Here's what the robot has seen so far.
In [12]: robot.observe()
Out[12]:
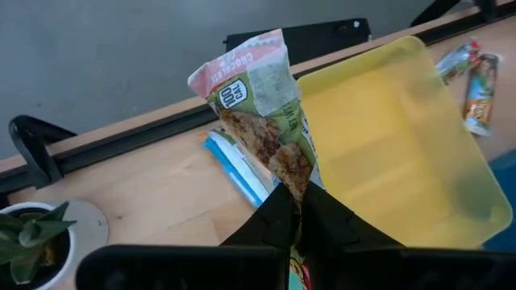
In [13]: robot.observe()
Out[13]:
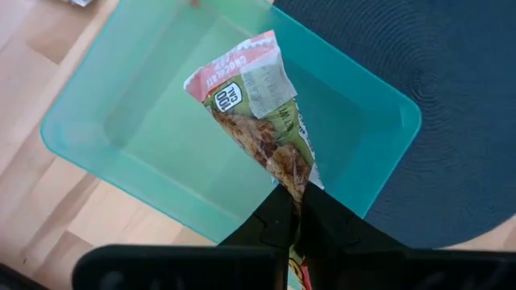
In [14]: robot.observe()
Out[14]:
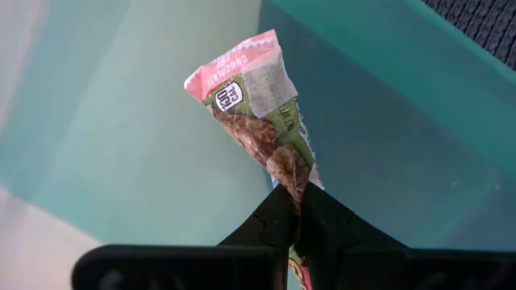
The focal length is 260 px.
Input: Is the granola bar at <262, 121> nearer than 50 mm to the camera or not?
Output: No
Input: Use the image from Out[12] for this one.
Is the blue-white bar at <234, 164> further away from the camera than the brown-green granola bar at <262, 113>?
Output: Yes
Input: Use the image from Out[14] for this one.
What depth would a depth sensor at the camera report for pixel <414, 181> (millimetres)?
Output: 136 mm
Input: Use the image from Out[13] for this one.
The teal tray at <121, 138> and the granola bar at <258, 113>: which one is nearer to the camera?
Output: The granola bar
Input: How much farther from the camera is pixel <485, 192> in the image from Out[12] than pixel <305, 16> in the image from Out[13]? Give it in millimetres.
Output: 49 mm
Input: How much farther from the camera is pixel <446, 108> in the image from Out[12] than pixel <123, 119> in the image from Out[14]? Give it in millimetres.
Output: 192 mm
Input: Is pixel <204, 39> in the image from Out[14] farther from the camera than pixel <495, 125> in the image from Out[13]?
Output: No
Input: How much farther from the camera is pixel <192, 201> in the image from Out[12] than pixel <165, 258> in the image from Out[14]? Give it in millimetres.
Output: 272 mm
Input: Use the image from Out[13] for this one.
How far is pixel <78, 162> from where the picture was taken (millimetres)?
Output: 205 mm
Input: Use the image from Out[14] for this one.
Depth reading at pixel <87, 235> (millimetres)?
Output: 160 mm
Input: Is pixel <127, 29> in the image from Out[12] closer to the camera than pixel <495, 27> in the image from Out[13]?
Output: No
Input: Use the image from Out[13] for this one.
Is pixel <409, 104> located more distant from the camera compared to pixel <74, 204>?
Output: No
